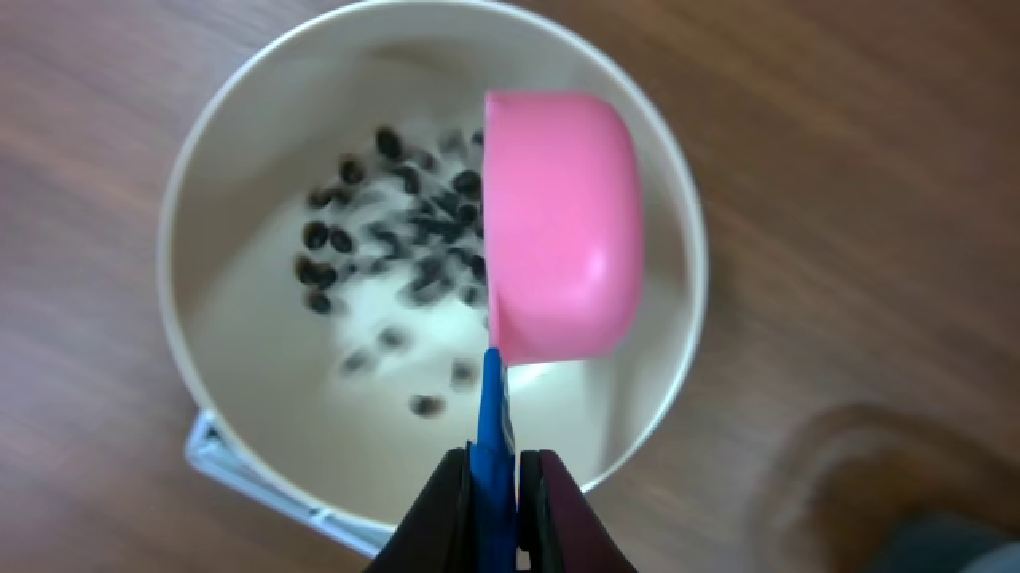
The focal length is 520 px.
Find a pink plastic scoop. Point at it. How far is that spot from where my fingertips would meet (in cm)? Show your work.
Where the fingertips would meet: pixel (503, 475), depth ≈ 9.5 cm
Pink plastic scoop: pixel (564, 228), depth ≈ 11.1 cm
Ahead = object depth - fingertip depth = 11.1 - 9.5 = 1.6 cm
Right of the fingertips ≈ 1.3 cm
Down from the fingertips ≈ -4.7 cm
Distance = √(ahead² + right² + down²) = √(1.6² + 1.3² + (-4.7)²) = 5.1 cm
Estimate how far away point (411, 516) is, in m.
0.068
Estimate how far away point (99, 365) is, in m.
0.270
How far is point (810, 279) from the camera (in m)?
0.258
